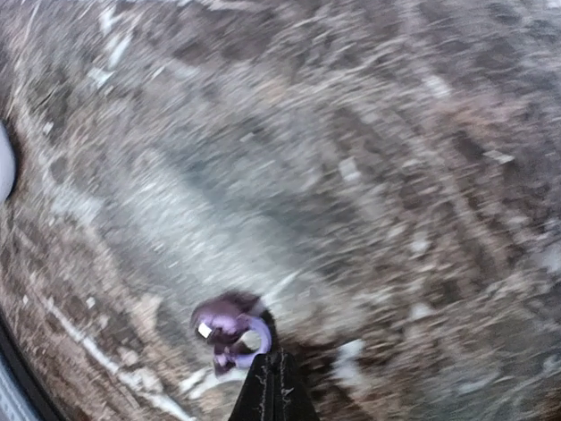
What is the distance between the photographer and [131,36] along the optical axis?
4.48 inches

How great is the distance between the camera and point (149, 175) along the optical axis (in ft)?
0.359

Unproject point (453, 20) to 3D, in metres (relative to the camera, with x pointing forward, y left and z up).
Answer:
(0.081, -0.061, 0.066)

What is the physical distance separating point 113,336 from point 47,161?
96 millimetres

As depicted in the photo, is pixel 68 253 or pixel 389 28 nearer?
pixel 389 28

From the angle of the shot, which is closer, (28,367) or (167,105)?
(167,105)

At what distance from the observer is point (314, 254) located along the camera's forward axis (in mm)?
94

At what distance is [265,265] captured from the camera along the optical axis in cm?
9.8

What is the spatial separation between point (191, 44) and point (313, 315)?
110mm

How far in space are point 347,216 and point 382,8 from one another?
74mm

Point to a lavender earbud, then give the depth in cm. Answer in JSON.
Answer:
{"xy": [225, 322], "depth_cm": 10.0}

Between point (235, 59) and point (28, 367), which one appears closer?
point (235, 59)

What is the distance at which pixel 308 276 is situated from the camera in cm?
9.4

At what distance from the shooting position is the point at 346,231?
9.1cm

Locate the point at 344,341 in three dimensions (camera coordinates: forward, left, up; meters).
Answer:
(0.091, -0.021, -0.042)

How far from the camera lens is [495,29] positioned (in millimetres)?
77

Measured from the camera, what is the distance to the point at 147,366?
111 mm

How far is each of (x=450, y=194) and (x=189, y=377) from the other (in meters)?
0.115
